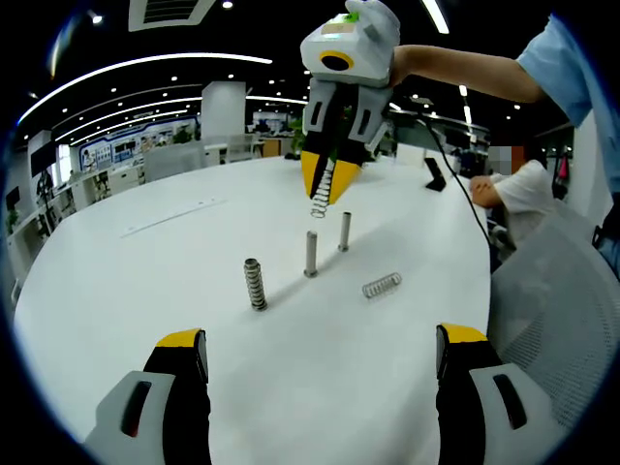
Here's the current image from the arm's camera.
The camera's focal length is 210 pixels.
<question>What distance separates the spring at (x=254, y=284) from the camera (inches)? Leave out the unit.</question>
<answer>7.2</answer>
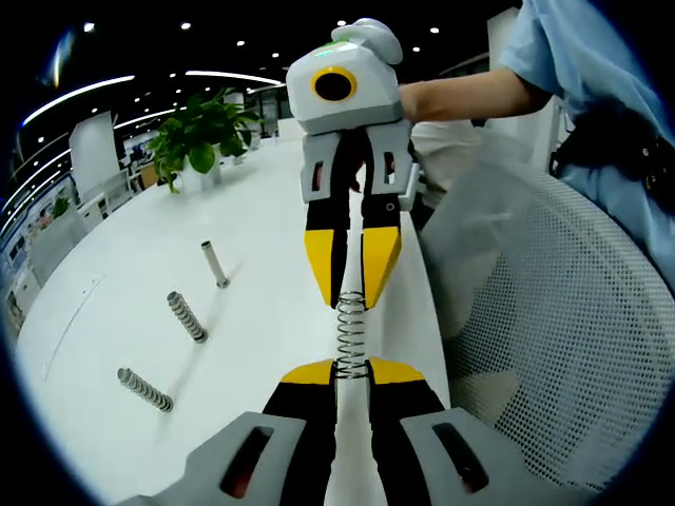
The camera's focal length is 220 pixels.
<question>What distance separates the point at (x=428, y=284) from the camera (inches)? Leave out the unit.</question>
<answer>9.4</answer>
